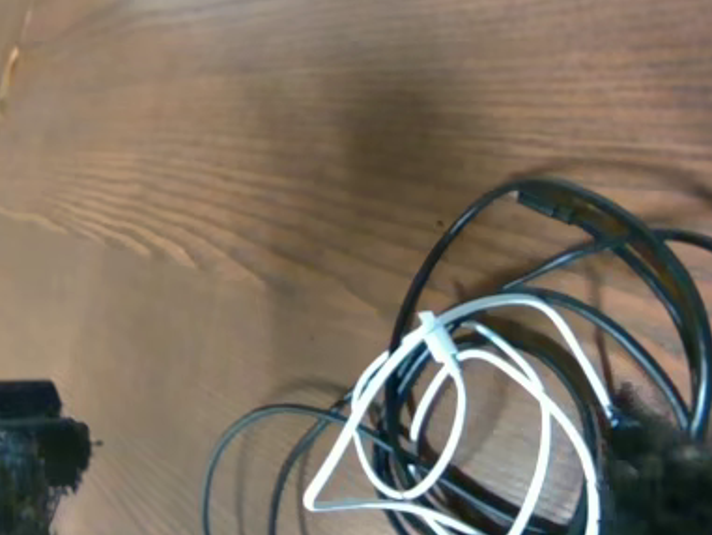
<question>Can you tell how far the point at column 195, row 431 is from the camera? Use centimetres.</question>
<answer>I'd estimate 38.0 centimetres.</answer>
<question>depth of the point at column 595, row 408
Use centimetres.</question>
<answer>I'd estimate 23.6 centimetres.</answer>
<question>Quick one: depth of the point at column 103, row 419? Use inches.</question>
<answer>Roughly 17.8 inches from the viewpoint.</answer>
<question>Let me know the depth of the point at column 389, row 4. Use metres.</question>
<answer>About 0.342 metres from the camera.</answer>
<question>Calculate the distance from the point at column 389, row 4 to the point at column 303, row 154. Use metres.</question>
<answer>~0.098 metres</answer>
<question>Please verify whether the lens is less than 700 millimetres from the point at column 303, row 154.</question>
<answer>Yes</answer>
